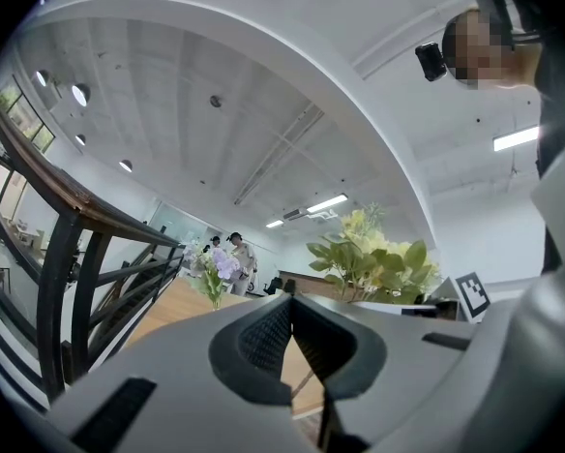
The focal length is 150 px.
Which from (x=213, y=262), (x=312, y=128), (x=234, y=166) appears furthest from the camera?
(x=234, y=166)

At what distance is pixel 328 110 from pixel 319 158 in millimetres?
1973

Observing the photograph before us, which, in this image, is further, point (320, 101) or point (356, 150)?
point (356, 150)

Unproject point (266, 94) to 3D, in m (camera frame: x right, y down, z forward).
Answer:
(-0.256, -2.036, 1.780)

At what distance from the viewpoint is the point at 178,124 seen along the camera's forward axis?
2.60m

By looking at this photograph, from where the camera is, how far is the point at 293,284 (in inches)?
193.19

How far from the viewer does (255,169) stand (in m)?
3.53

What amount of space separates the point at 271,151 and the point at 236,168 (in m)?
1.38

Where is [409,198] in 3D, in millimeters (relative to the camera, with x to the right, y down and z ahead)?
(1354, -290, 1243)

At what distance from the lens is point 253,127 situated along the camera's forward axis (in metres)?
2.41

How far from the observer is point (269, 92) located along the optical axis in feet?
5.70

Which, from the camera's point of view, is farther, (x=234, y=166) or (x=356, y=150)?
(x=234, y=166)

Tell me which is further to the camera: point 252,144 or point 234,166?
point 234,166

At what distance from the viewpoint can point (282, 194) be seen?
13.908 ft

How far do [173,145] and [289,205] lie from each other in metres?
4.02

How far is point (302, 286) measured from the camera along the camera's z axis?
461.7cm

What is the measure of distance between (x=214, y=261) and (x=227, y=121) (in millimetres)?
3104

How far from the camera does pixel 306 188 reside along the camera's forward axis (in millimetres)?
3658

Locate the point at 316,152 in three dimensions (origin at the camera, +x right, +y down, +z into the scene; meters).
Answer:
(0.655, -1.422, 2.574)

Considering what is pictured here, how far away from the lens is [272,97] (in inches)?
71.04

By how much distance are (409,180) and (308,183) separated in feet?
8.28

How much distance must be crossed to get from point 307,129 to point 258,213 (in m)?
4.25

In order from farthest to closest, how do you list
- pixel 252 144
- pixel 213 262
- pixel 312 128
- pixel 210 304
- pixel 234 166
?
pixel 234 166
pixel 252 144
pixel 312 128
pixel 210 304
pixel 213 262
